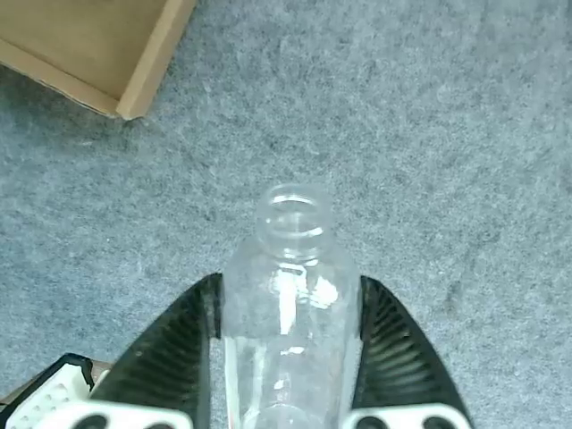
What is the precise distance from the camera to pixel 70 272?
24.2 centimetres

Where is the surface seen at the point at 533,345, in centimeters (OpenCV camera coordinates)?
(17.0, 9.4, 29.0)

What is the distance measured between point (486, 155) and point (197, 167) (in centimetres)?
17.7

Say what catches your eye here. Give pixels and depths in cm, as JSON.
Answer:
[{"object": "open bottle", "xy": [290, 313], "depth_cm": 14.3}]

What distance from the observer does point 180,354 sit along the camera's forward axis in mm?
92

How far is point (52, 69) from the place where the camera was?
0.669 feet

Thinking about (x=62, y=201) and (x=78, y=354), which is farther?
(x=78, y=354)

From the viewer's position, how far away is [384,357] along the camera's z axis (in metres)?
0.09

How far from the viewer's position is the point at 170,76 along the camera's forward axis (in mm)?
221

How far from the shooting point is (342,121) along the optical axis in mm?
236

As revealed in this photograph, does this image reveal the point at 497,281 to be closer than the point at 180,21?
No

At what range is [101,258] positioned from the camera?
0.793 feet

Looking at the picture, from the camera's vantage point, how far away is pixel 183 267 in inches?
9.82

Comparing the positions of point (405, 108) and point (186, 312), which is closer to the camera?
point (186, 312)

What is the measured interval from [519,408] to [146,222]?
30.0 centimetres

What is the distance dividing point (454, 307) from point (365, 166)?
0.12m

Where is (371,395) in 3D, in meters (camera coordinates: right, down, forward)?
(0.016, 0.038, 0.085)

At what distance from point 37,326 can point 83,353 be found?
32 millimetres
